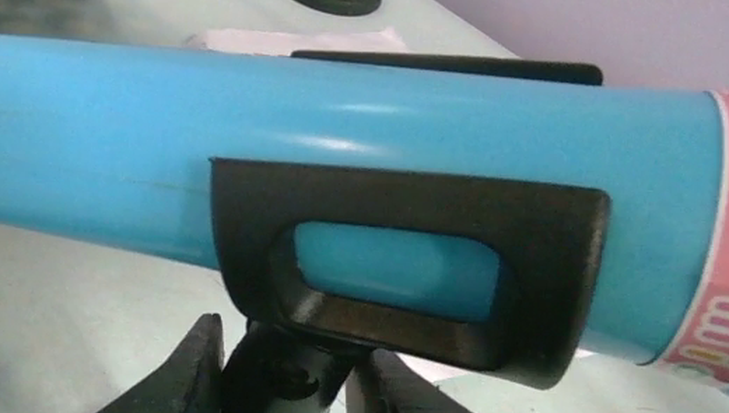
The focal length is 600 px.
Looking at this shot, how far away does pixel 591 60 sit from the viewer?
62.8cm

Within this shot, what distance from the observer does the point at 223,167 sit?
73 millimetres

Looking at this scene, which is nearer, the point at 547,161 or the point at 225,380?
the point at 547,161

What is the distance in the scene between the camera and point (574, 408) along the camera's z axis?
1.065 feet

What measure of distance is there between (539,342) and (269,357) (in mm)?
54

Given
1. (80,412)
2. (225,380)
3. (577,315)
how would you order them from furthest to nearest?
(80,412), (225,380), (577,315)

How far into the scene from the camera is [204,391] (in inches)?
3.62

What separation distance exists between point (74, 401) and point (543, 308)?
234 millimetres

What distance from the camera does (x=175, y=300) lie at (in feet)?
0.957

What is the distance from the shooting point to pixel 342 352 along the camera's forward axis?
99 mm

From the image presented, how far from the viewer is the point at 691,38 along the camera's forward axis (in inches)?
22.42

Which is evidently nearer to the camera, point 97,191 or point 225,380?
point 97,191

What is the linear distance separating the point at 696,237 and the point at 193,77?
65mm

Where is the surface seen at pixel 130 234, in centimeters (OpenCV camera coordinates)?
(-3.4, 0.4, 8.4)

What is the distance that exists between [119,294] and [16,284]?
0.158ft

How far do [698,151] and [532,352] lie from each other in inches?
1.12

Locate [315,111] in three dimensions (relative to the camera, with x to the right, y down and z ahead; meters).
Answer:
(-0.006, -0.012, 0.077)

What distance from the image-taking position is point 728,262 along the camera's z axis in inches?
2.67

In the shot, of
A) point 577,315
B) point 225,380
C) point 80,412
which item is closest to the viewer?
point 577,315

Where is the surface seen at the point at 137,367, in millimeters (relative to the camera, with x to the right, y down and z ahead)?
(-103, 73, 259)

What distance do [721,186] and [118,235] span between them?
0.249 feet

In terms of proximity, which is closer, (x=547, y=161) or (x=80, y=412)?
(x=547, y=161)

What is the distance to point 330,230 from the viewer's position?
0.241 feet
